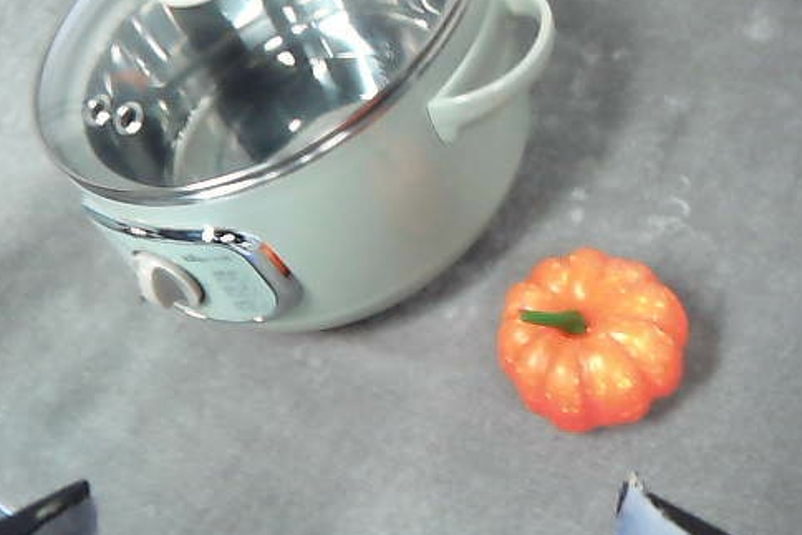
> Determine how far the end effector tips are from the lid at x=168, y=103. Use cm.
40.2 centimetres.
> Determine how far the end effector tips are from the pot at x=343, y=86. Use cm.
39.9 centimetres.
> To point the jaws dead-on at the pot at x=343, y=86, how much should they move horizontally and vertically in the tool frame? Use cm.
Left 0.9 centimetres; up 6.0 centimetres.
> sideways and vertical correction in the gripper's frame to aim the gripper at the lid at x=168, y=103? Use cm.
Left 11.9 centimetres; up 5.1 centimetres.
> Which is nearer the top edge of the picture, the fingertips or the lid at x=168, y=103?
The lid at x=168, y=103.
